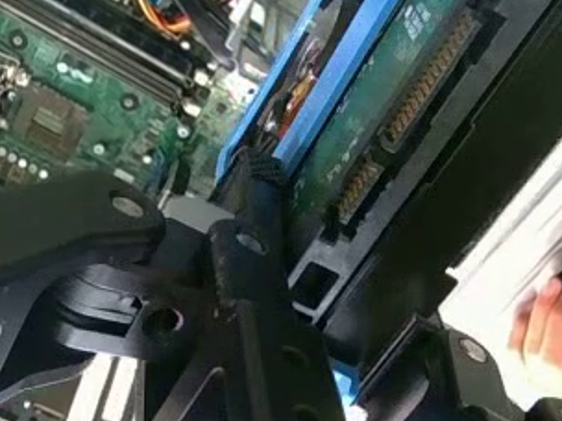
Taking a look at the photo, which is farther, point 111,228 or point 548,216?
point 548,216

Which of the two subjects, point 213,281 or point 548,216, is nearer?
point 213,281

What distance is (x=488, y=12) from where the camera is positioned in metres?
0.11

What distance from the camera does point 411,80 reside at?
0.12 metres

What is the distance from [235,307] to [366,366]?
0.04m

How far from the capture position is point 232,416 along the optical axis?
8.1 centimetres

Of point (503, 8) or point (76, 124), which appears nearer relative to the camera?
point (503, 8)

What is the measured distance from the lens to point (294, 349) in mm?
91

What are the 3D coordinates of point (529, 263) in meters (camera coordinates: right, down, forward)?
(0.183, 0.039, 0.540)

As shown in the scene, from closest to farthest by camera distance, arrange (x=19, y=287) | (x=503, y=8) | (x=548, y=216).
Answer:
(x=19, y=287), (x=503, y=8), (x=548, y=216)

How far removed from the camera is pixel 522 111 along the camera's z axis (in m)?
0.12

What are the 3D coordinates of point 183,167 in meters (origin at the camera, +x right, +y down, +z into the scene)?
(-0.060, -0.026, 0.455)

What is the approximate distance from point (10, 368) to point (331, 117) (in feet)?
0.26

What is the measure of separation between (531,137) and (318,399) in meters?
0.06

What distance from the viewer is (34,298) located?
3.83 inches

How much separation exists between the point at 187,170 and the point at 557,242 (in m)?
0.27

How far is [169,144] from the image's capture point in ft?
1.58

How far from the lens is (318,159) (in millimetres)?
143

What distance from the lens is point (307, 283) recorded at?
0.13 meters

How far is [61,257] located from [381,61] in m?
0.07

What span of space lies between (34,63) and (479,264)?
337mm

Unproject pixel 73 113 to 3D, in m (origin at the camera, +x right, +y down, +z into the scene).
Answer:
(-0.132, -0.061, 0.470)

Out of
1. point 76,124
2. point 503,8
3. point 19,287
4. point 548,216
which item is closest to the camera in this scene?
point 19,287
